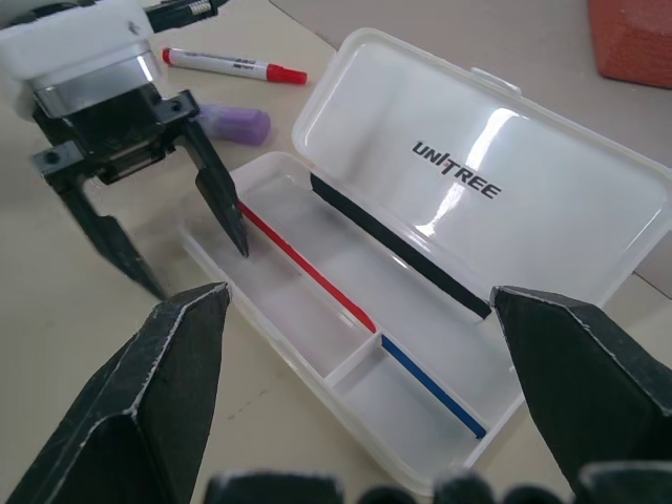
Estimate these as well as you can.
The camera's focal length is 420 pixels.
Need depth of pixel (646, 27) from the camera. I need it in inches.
I'd say 13 in.
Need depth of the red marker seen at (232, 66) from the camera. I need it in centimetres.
Somewhere near 35 cm.
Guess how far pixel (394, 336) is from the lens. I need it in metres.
0.20 m, roughly.
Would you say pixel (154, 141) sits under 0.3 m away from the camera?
yes
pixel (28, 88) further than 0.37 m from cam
no
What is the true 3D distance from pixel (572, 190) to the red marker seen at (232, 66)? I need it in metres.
My estimate is 0.28 m.
